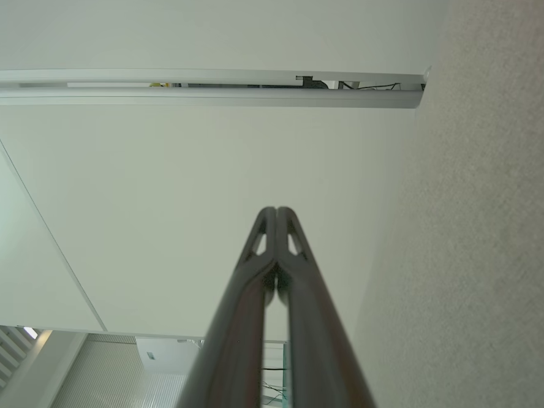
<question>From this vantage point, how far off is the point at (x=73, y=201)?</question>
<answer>Its depth is about 82.4 cm.</answer>
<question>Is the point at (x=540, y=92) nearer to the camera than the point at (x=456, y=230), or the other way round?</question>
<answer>The point at (x=540, y=92).</answer>
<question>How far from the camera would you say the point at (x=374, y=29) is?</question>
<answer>The point at (x=374, y=29) sits about 55.5 cm away.</answer>
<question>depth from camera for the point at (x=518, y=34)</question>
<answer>Around 17.4 cm.</answer>
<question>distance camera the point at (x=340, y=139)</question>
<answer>68.8 cm or so.</answer>
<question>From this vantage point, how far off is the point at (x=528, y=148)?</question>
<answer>Roughly 16.6 cm from the viewpoint.</answer>
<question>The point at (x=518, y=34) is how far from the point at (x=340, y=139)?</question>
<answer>roughly 51.6 cm</answer>
